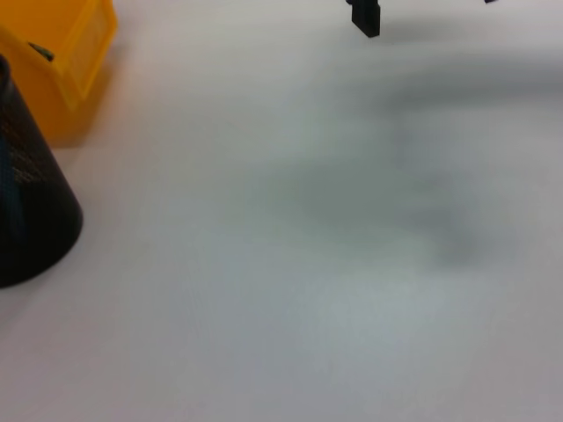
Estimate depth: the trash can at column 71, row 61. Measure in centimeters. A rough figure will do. 35 cm from the camera.
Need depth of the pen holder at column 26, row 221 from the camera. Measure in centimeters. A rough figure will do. It's about 28 cm away.
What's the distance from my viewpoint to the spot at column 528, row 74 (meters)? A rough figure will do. Maybe 0.38 m.
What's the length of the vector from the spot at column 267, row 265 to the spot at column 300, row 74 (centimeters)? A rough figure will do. Roughly 19 cm.
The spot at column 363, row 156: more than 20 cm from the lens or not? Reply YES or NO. YES
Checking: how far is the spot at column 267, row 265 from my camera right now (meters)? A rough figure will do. Estimated at 0.29 m.
